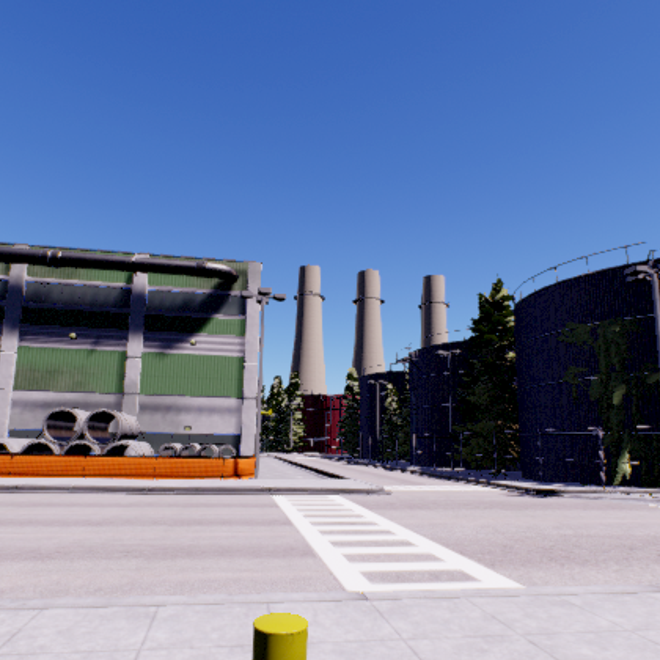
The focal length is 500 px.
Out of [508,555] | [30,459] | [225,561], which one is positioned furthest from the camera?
[30,459]

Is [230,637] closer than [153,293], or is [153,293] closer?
[230,637]

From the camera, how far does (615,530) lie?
45.0 ft

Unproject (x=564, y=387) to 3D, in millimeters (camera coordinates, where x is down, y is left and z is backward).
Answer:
(3562, -14030, -30612)

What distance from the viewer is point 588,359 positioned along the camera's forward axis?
29566mm

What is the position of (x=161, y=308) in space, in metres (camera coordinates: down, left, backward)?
(-1.39, 12.03, -35.34)

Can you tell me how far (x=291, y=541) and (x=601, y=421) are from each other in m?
23.7

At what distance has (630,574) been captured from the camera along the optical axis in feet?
29.0

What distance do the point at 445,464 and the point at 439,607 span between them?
147 ft

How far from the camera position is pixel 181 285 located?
3585cm

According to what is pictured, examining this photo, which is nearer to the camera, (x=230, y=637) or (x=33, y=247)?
(x=230, y=637)

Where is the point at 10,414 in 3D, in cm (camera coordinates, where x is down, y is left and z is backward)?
(558, 2094, -3173)

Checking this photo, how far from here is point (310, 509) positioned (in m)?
16.2

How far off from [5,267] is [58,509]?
1004 inches

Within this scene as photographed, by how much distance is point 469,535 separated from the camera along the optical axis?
1234 centimetres

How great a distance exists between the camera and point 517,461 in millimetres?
41142

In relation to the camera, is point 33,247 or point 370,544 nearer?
point 370,544

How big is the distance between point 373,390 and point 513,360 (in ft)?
102

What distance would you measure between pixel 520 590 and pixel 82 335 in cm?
3354

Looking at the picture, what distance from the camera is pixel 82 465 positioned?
23.6 m

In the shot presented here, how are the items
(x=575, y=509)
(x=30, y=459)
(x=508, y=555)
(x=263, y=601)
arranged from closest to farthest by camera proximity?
(x=263, y=601), (x=508, y=555), (x=575, y=509), (x=30, y=459)

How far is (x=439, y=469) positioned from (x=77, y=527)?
38.4 meters

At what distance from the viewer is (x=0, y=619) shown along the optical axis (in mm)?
4939
